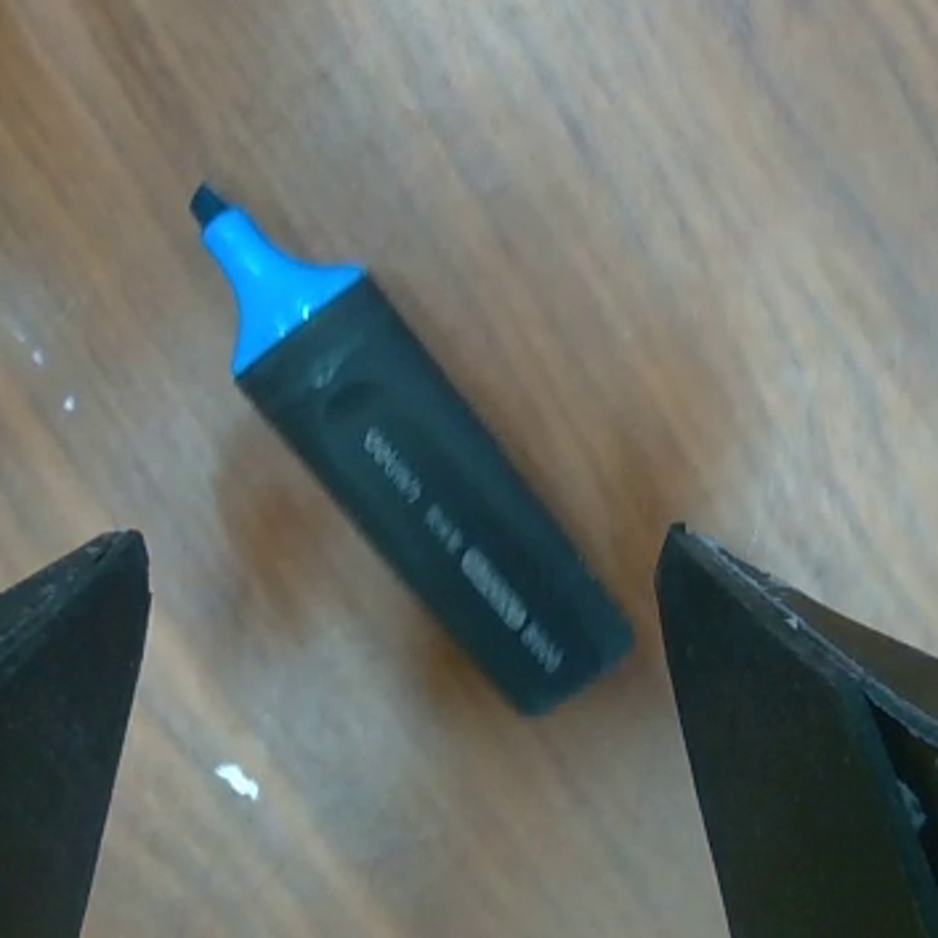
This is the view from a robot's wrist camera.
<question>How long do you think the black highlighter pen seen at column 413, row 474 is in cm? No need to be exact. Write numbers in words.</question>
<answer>ten centimetres</answer>
